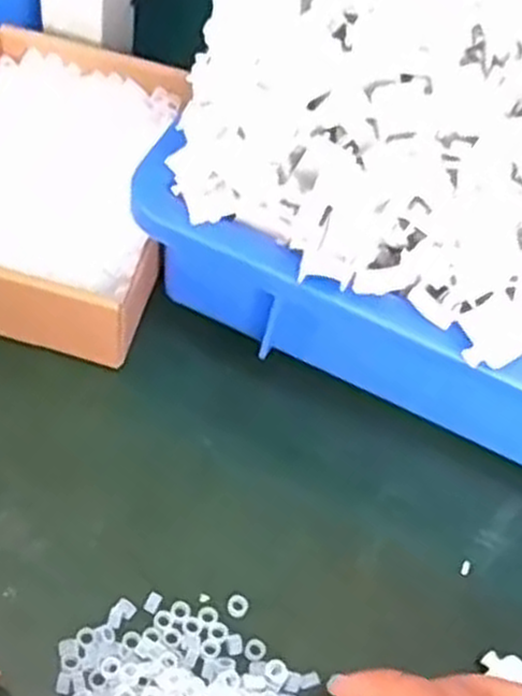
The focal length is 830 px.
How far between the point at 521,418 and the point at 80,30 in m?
0.319

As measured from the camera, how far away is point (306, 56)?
1.334 ft

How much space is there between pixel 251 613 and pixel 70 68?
32.0 centimetres

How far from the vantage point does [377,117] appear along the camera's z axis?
380 mm

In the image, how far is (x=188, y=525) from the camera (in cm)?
38.8

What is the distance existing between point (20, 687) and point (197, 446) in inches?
5.75

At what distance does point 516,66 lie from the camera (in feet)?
1.222

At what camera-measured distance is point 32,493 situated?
0.386 m

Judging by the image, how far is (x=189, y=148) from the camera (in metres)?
0.377

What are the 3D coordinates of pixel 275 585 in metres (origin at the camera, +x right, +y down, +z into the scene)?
(0.007, 0.111, 0.376)

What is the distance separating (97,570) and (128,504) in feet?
0.125

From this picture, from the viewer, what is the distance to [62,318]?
1.386 feet

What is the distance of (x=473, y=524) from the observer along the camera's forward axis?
414mm

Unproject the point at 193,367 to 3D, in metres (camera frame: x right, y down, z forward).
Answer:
(-0.036, 0.012, 0.440)

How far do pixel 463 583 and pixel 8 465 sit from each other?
0.225 meters

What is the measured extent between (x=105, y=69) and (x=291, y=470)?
0.252 meters

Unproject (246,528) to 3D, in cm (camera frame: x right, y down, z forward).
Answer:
(-0.7, 8.7, 39.1)

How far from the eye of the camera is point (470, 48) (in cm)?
37.9
